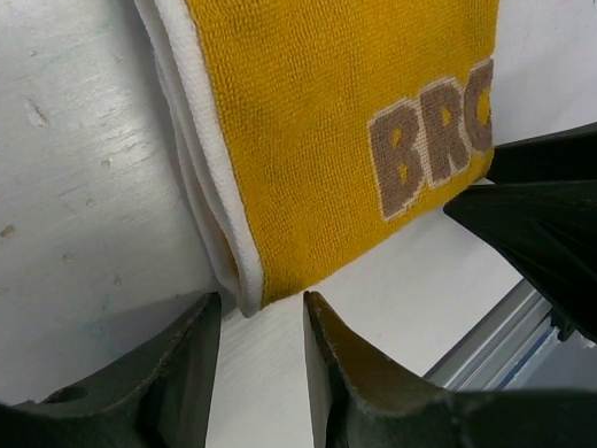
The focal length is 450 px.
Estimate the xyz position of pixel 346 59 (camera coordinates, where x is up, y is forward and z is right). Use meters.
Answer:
(0.047, 0.128, 0.014)

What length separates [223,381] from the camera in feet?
0.541

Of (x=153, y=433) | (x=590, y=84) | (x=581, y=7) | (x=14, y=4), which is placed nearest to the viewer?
(x=153, y=433)

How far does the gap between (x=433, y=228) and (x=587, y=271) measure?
0.069 m

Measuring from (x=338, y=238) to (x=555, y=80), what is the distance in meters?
0.188

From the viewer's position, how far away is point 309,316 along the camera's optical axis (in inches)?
4.86

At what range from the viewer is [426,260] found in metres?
0.227

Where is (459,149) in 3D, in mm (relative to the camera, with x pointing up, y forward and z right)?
(28, 172, 61)

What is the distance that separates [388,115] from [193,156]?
0.066m

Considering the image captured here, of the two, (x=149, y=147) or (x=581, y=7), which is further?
(x=581, y=7)

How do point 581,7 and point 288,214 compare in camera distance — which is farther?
point 581,7

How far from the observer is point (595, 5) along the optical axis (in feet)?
0.834

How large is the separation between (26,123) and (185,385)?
70mm

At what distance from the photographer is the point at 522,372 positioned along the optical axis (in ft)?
1.160

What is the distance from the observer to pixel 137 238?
12.6 centimetres

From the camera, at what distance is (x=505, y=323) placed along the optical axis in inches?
12.27

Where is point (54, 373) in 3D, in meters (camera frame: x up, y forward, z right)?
(-0.042, 0.123, -0.069)

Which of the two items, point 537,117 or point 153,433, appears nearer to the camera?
point 153,433

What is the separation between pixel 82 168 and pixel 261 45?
0.179 ft

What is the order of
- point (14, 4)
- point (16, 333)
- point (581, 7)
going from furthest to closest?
1. point (581, 7)
2. point (16, 333)
3. point (14, 4)

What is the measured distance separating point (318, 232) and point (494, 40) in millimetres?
103

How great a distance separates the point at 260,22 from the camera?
0.108 meters

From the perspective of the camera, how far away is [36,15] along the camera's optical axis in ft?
0.314
